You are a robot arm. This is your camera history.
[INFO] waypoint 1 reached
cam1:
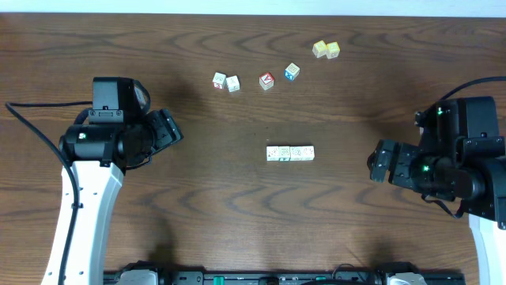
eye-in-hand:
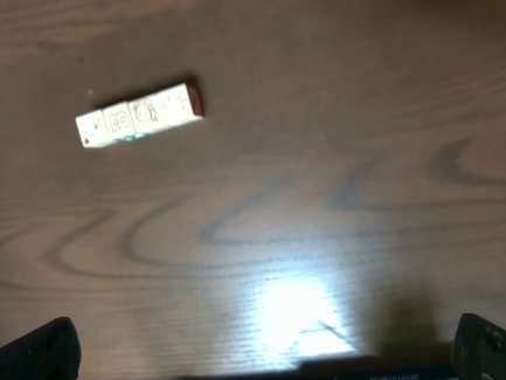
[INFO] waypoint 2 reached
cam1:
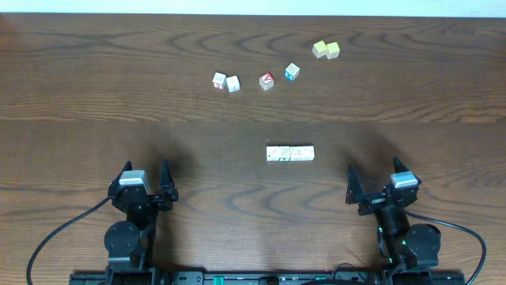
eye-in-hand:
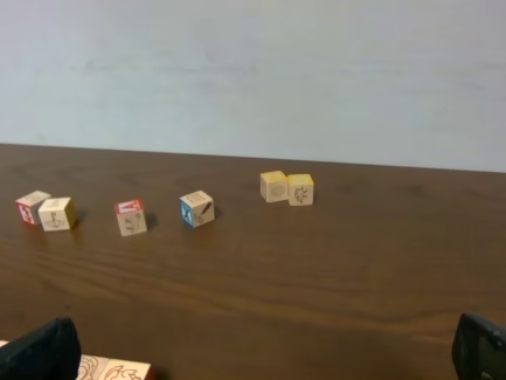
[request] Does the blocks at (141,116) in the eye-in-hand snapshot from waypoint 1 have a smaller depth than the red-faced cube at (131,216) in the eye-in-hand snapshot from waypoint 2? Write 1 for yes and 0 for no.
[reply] 1
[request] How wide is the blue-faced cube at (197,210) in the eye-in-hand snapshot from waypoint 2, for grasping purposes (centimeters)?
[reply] 3.8 cm
